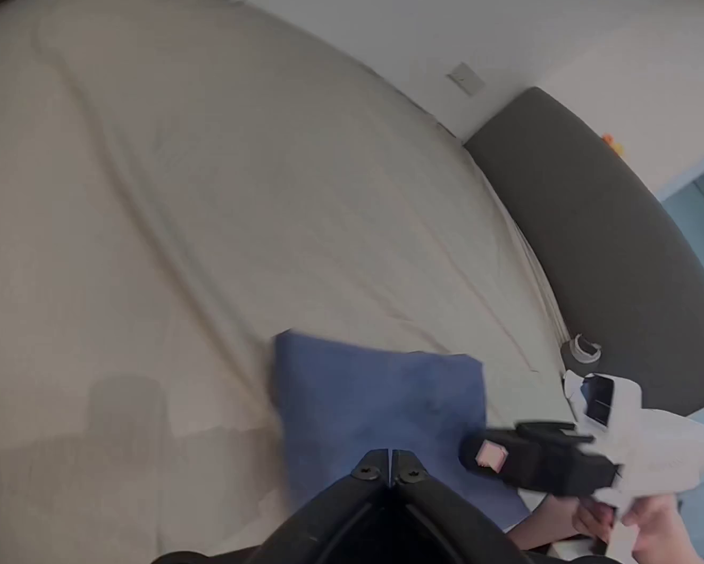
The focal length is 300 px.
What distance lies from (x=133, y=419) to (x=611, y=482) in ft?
1.078

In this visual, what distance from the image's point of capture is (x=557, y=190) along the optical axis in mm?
911

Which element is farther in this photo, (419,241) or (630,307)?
(630,307)

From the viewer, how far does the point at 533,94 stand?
1.076m

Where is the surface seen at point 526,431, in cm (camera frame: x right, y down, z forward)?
(13.8, 11.8, 19.3)

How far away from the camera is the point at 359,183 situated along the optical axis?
424 millimetres

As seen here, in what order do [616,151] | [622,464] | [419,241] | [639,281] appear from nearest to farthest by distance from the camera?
[622,464] < [419,241] < [639,281] < [616,151]

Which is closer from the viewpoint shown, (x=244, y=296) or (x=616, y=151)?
(x=244, y=296)

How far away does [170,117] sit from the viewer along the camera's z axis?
0.274m

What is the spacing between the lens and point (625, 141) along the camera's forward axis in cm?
74.7

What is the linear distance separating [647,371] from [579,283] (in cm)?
35.7

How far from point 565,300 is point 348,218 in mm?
829

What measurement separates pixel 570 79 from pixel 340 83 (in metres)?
1.153

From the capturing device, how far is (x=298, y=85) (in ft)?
1.730

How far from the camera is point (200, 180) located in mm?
253

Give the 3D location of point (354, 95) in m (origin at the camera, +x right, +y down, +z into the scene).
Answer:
(-0.008, -0.485, 0.701)

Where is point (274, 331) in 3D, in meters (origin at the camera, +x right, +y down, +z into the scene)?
(-0.057, 0.035, 0.215)

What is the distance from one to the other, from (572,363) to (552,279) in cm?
35.3

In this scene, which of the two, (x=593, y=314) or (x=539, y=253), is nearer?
(x=593, y=314)

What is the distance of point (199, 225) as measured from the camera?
22.6 centimetres

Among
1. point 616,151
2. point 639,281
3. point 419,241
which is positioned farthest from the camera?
point 616,151

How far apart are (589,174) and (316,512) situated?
1203 millimetres

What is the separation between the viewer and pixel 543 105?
1.023 m
